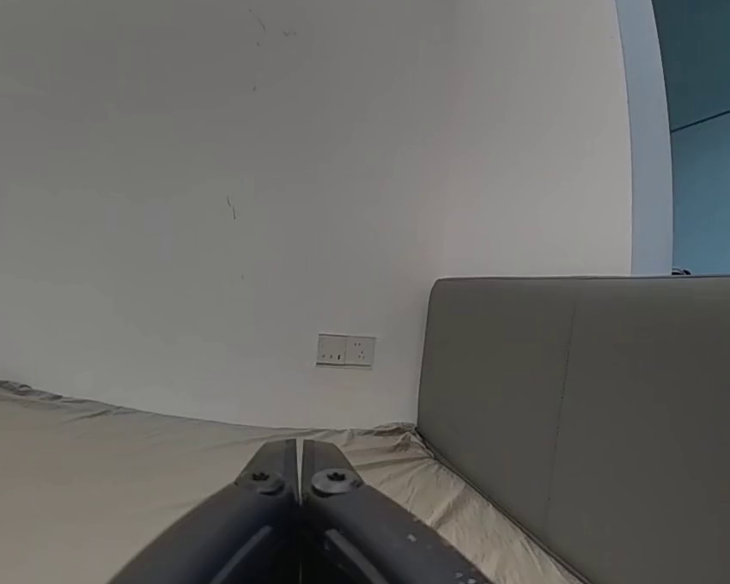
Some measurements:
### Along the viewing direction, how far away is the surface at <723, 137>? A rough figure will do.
It's about 393 cm away.

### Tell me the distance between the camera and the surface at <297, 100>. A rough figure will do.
It's roughly 144 cm from the lens.

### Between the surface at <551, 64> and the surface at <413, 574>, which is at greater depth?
The surface at <551, 64>, by depth.

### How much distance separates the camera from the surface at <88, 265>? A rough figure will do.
About 131 cm from the camera.

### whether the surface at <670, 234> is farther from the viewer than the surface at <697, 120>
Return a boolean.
False

